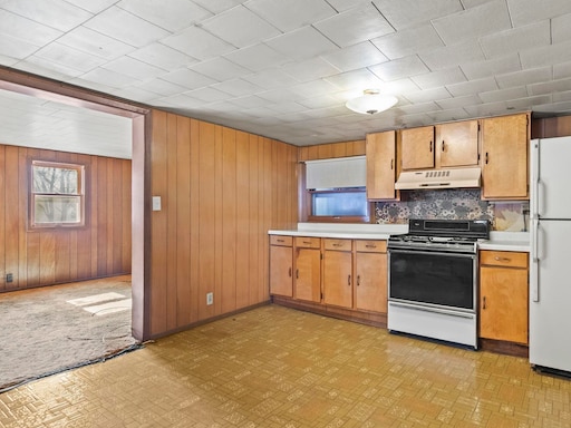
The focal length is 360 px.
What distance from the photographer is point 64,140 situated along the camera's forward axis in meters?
5.25

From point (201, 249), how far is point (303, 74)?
223 cm

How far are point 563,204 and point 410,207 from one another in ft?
5.99

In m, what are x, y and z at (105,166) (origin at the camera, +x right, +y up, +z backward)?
(-3.29, 0.87, -6.67)

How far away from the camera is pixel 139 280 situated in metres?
3.52

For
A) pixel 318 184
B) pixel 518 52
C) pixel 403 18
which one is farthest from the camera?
pixel 318 184

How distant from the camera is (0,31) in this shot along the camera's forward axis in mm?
2050

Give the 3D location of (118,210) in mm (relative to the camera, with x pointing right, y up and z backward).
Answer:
(-3133, 75, -6868)

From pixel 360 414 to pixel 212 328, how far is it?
206 cm

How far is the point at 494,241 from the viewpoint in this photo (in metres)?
3.68

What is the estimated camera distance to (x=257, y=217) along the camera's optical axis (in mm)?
4703

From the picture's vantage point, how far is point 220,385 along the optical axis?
2.61 m

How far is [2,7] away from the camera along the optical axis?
1810 mm

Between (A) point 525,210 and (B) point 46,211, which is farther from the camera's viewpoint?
(B) point 46,211

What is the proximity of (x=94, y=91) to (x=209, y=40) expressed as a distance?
4.77ft

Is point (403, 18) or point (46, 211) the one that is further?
point (46, 211)

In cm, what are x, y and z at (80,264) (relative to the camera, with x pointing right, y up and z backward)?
(-356, -88, -638)

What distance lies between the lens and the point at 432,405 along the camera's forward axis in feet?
7.61

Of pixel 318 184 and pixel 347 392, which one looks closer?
pixel 347 392

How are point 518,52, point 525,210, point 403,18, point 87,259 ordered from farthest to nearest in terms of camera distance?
point 87,259 → point 525,210 → point 518,52 → point 403,18

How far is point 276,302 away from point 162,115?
2742mm

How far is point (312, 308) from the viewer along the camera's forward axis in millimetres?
4479

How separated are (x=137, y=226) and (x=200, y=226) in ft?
2.17
